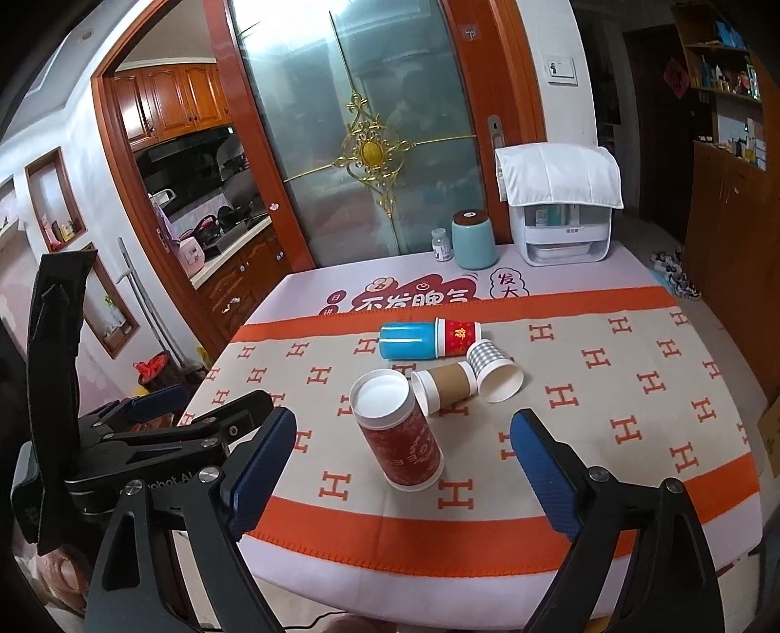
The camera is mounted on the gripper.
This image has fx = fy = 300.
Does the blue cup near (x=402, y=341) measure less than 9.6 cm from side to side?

yep

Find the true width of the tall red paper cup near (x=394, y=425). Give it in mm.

66 mm

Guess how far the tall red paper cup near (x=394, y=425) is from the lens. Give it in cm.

27.9 cm

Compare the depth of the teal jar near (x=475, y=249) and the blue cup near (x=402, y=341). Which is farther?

the teal jar

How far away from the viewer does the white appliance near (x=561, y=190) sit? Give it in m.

0.533 m

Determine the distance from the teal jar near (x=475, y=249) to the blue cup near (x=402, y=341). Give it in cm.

34.6 cm

